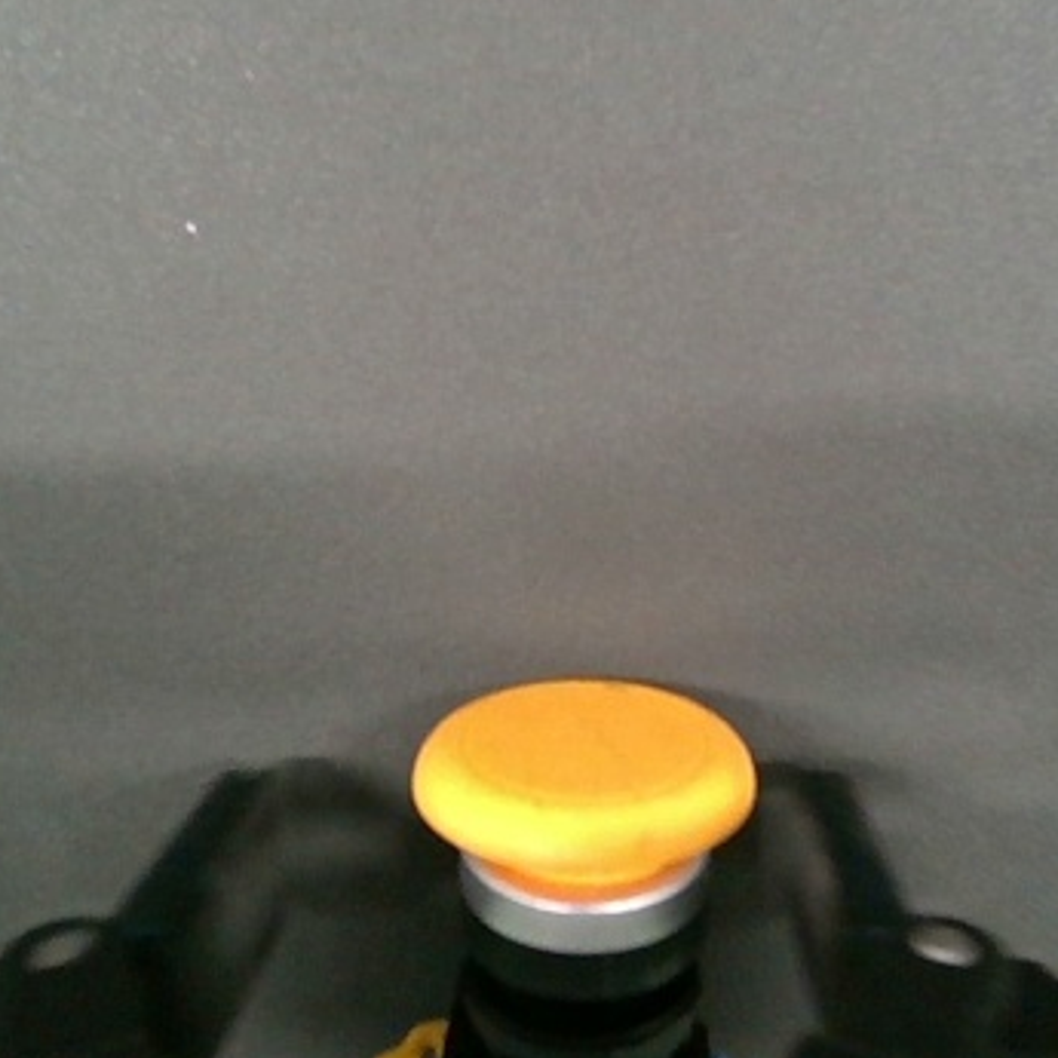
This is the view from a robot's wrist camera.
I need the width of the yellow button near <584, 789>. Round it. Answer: 4 cm
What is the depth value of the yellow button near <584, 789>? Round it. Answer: 13 cm
